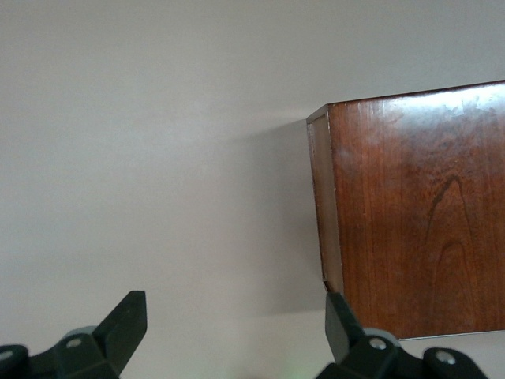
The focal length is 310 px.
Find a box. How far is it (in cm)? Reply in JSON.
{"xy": [410, 214], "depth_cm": 41.1}
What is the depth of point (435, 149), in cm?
39.7
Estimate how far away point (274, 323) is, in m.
0.67
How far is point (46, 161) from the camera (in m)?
0.64
